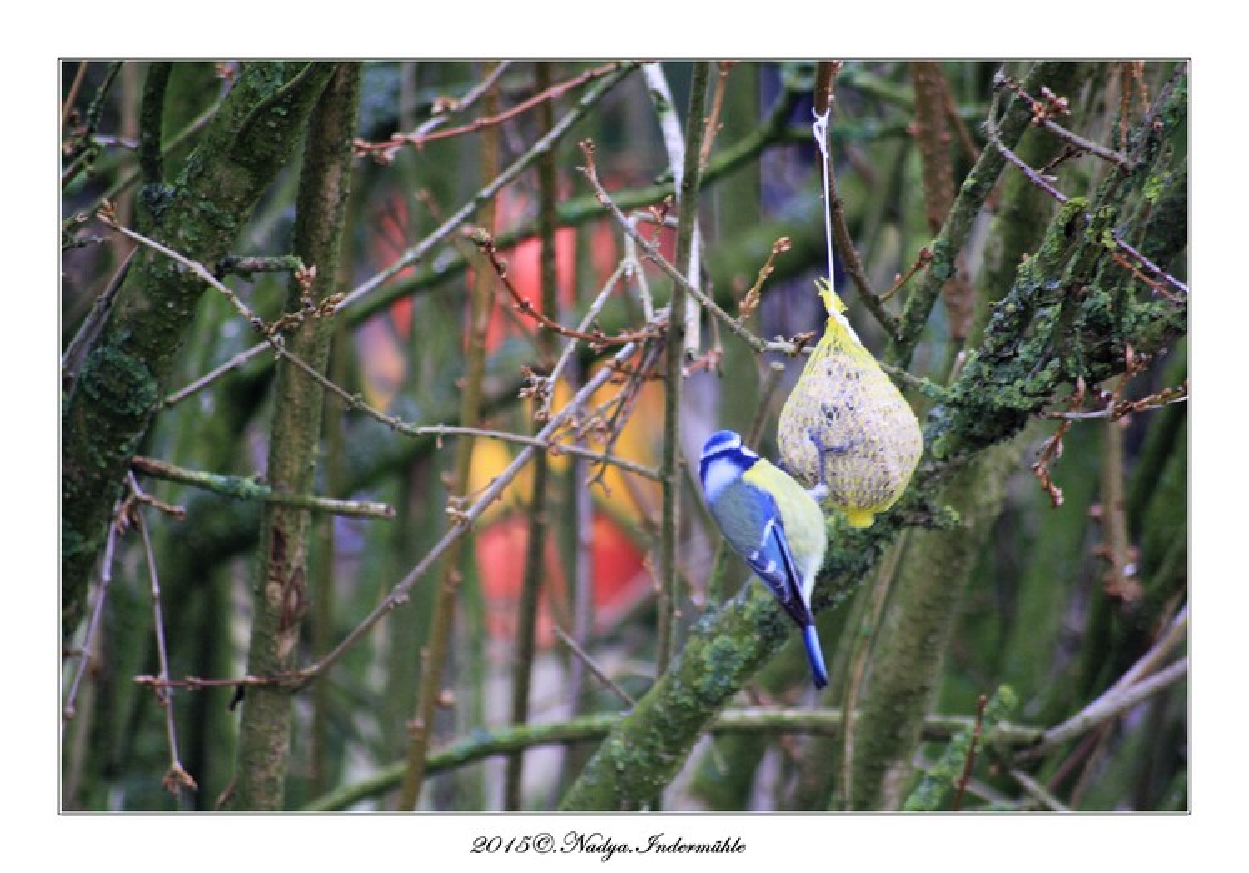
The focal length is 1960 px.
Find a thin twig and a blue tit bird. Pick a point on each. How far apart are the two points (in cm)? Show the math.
Thin twig: at (457, 528), depth: about 90.1 cm
Blue tit bird: at (768, 530), depth: about 83.3 cm
Gap across the image: about 13.8 cm
Depth gap = 90.1 - 83.3 = 6.8 cm
Total distance = sqrt(gap across the image^2 + depth gap^2) = sqrt(13.8^2 + 6.8^2) = 15.4 cm
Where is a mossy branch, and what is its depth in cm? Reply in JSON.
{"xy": [162, 309], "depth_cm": 92.0}
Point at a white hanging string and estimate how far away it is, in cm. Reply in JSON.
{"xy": [828, 214], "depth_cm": 82.3}
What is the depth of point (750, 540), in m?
0.835
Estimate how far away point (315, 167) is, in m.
0.934
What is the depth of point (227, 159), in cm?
89.6
